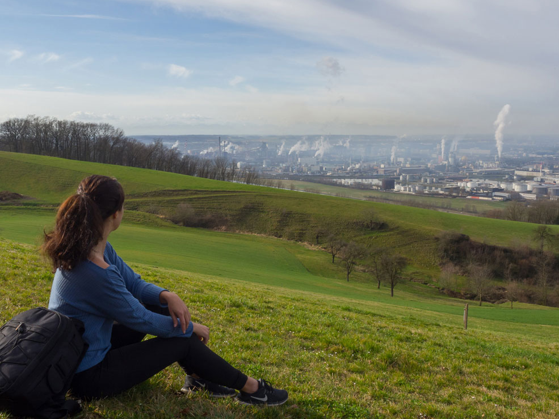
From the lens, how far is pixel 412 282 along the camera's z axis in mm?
62352

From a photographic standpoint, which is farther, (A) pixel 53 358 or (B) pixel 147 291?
(B) pixel 147 291

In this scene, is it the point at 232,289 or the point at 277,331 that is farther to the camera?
the point at 232,289

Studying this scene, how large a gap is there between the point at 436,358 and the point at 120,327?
6.08 m

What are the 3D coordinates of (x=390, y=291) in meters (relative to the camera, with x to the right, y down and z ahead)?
(13.86, 10.29, 52.55)

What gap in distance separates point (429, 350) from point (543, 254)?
75844 mm

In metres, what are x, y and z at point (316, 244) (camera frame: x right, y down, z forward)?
(6.70, 6.28, 75.34)

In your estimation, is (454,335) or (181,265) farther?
(181,265)

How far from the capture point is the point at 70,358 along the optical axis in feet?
12.6

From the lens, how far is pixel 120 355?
435cm

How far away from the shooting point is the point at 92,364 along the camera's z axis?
4.21 meters

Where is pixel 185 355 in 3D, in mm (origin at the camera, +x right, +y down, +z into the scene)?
(-1035, 1614, 4596)

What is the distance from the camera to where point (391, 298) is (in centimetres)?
4256

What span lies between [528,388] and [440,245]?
2775 inches

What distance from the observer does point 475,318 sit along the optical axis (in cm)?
3269

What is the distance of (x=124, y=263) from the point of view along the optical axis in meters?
5.21

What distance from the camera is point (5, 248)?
16.2m

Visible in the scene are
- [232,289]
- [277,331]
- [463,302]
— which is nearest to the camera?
[277,331]

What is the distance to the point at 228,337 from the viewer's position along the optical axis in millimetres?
7845

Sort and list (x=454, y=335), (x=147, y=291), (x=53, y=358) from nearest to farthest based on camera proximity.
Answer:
(x=53, y=358)
(x=147, y=291)
(x=454, y=335)

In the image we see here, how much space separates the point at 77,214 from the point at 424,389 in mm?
5599

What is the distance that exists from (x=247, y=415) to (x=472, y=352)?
6.42m

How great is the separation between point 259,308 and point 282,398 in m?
6.21
